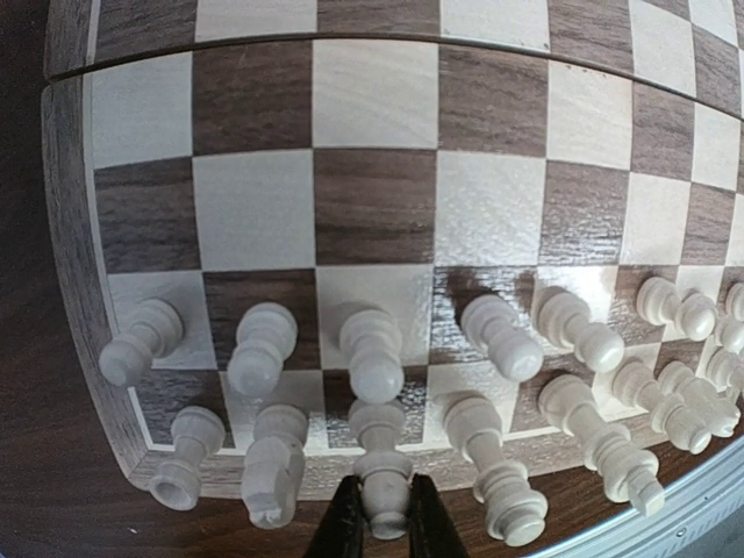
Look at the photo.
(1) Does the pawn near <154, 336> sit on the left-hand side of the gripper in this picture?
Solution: yep
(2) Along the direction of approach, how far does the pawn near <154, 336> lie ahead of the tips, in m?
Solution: 0.012 meters
